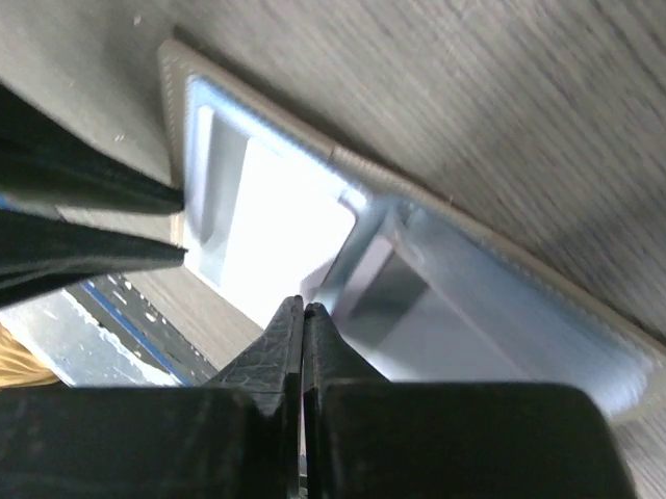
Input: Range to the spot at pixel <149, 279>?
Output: 9.7 inches
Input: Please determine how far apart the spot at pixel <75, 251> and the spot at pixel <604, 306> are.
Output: 5.4 inches
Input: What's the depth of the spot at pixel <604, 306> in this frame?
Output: 4.2 inches
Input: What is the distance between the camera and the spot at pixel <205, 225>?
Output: 6.3 inches
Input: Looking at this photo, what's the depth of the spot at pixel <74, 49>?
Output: 6.1 inches
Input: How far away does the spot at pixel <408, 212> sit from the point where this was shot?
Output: 4.5 inches
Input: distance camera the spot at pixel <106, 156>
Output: 5.3 inches
